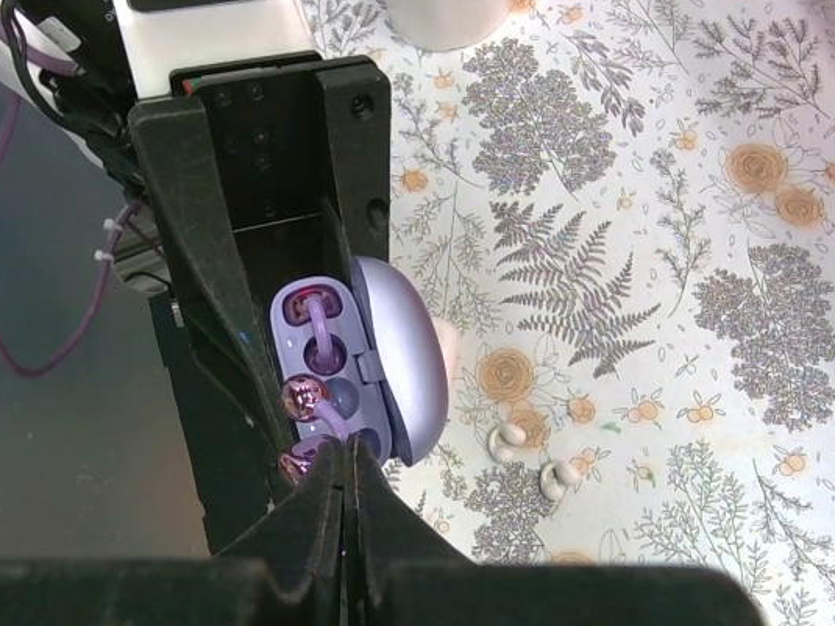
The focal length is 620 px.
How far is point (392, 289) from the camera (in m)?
0.169
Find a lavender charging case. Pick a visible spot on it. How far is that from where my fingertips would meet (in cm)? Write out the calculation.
Where the fingertips would meet: at (346, 454), depth: about 14.9 cm
Lavender charging case: at (387, 387), depth: about 16.9 cm
Forward = object depth - fingertip depth = 16.9 - 14.9 = 2.0 cm
Right of the fingertips: about 1.1 cm
Down from the fingertips: about -1.6 cm
Straight-line distance = sqrt(forward^2 + right^2 + down^2) = sqrt(2.0^2 + 1.1^2 + (-1.6)^2) = 2.8 cm
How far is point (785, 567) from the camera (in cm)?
38.2
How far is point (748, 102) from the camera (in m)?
0.455
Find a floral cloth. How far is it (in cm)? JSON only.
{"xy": [623, 172], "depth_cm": 46.1}
